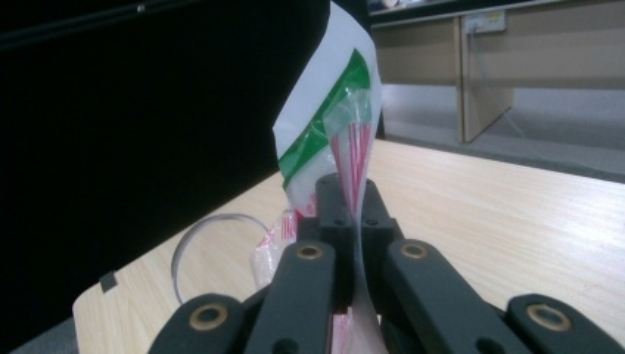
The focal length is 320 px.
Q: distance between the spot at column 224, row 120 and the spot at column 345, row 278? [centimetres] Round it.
106 centimetres
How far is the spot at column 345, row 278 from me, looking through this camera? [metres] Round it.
0.08 metres
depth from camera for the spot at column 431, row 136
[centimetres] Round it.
193 centimetres
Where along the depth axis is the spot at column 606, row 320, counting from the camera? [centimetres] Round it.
27 centimetres
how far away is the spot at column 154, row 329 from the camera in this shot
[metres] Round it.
0.39 metres
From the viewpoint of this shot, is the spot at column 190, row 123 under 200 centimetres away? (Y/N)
Y
